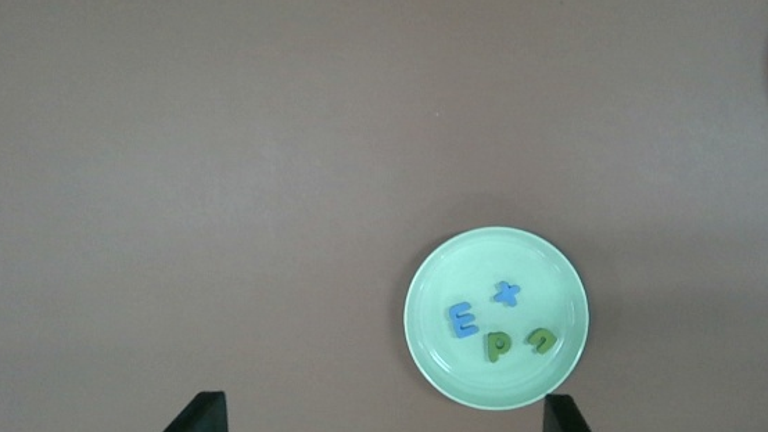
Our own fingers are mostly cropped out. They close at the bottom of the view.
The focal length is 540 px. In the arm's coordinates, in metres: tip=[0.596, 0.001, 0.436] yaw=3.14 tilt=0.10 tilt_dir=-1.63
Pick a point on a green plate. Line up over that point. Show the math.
Green plate: pixel (467, 319)
Going straight down, the gripper lands at: (409, 282)
Gap right in the image ≈ 0.065 m
Gap up in the image ≈ -0.041 m
Image right, in the arm's axes = (cos(yaw), sin(yaw)) = (cos(3.14), sin(3.14)) = (-1.000, 0.002)
Image up, in the arm's axes = (-sin(yaw), cos(yaw)) = (-0.002, -1.000)
Move = gap right × image right + gap up × image up = 0.065 × (-1.000, 0.002) + (-0.041) × (-0.002, -1.000) = (-0.065, 0.041) m
New position = tip + move = (0.596, 0.001) + (-0.065, 0.041) = (0.531, 0.042) m
Length of the move = √((-0.065)² + 0.041²) = 0.077 m
Lined up already (within 0.02 m)? 0.077 ≥ 0.02, so no
